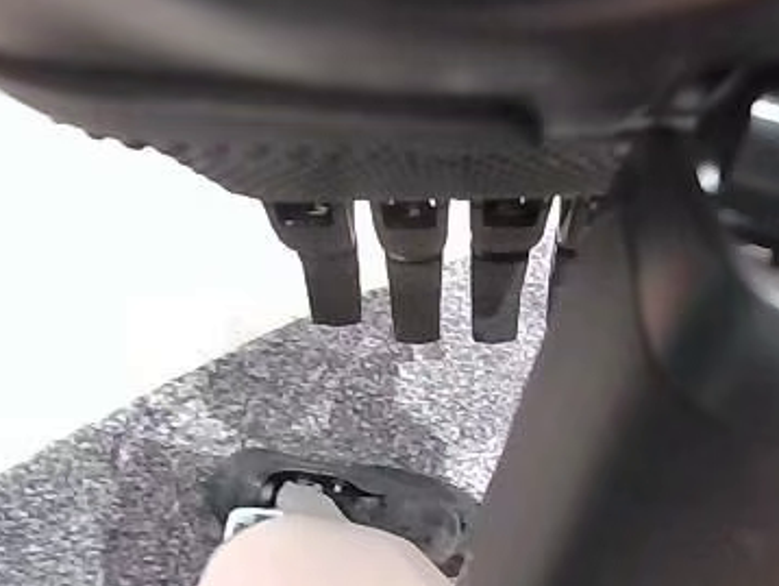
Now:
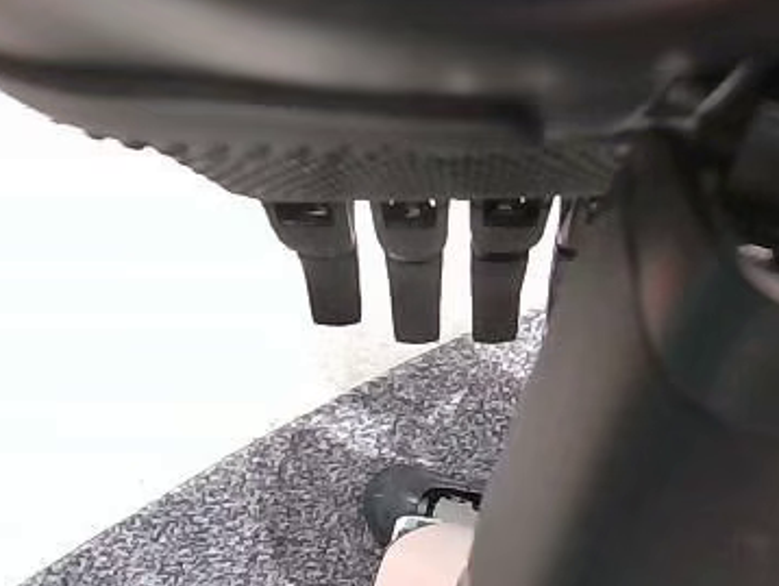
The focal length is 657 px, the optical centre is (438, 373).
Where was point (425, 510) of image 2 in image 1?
[269, 497]
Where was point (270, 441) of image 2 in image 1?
[101, 424]
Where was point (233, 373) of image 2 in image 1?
[60, 351]
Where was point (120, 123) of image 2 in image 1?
on the gripper
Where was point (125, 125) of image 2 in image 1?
on the gripper
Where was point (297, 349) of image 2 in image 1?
[133, 324]
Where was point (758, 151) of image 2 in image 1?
on the gripper
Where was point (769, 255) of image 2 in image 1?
on the gripper
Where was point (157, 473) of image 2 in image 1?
out of view
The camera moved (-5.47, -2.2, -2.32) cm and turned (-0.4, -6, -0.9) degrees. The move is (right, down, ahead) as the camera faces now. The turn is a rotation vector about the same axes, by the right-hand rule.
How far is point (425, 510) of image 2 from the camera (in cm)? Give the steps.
Match in image 1: (269, 497)
Lens distortion: small
With the camera's turn undone = (269, 497) rotated by (0.4, 6, 0.9) degrees = (339, 488)
Disparity in x = 339 - 425 = -86 px
Pixels from centre = 339 - 438 = -99 px
Depth = (focal length · move right - pixels from centre · move ahead) / disparity = (657 · (-5.47) - (-99) · (-2.32)) / (-86) = (-3593.79 - 229.68) / (-86) = -3823.47 / (-86) = 44.5 cm
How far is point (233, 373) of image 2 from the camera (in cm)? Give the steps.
Match in image 1: (60, 351)
Lens distortion: small
With the camera's turn undone = (60, 351) rotated by (0.4, 6, 0.9) degrees = (147, 343)
Disparity in x = 147 - 233 = -86 px
Pixels from centre = 147 - 438 = -291 px
Depth = (focal length · move right - pixels from centre · move ahead) / disparity = (657 · (-5.47) - (-291) · (-2.32)) / (-86) = (-3593.79 - 675.12) / (-86) = -4268.91 / (-86) = 49.6 cm
